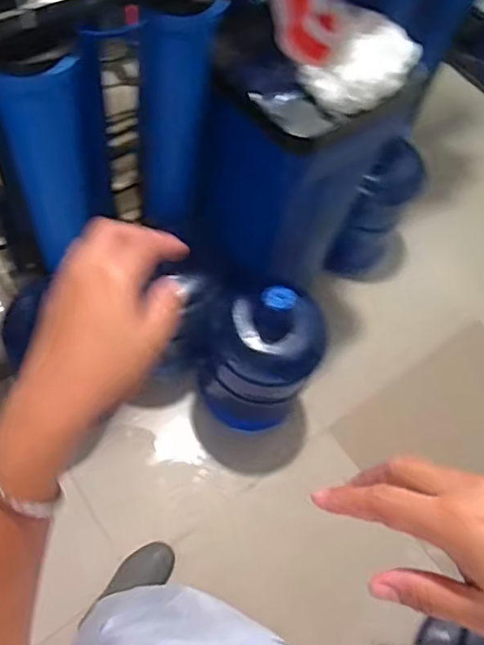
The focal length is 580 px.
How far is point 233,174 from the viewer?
1.07 meters

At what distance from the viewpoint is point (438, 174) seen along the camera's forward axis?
194.9 cm

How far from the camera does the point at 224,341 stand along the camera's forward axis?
1.28 meters

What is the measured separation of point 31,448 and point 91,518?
1187 millimetres

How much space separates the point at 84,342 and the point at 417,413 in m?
1.62

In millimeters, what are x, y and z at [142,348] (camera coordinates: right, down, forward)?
(-58, 15, 331)

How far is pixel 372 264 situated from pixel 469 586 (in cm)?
156.0

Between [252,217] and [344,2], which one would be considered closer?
[344,2]

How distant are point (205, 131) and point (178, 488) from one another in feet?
2.83

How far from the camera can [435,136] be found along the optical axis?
6.349ft

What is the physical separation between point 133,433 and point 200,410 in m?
0.18

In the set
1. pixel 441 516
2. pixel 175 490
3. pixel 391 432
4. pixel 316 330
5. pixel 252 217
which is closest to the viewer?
pixel 441 516

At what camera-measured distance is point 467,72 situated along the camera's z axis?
2209 millimetres

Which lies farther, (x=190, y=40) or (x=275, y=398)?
(x=275, y=398)

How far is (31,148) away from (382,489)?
27.92 inches

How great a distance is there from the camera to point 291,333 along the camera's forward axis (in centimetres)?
123.3

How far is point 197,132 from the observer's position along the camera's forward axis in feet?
3.33

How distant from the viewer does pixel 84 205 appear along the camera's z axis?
1.03m

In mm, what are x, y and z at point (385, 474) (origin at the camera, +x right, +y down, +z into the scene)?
(82, 87, 352)

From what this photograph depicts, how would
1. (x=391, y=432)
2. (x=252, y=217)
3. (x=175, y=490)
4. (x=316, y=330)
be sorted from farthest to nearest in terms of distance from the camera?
1. (x=391, y=432)
2. (x=175, y=490)
3. (x=316, y=330)
4. (x=252, y=217)

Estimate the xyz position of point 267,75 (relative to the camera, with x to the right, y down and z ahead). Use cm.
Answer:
(4.2, -40.5, 93.0)

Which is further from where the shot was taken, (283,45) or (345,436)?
(345,436)

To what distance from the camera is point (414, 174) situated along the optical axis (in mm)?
1529
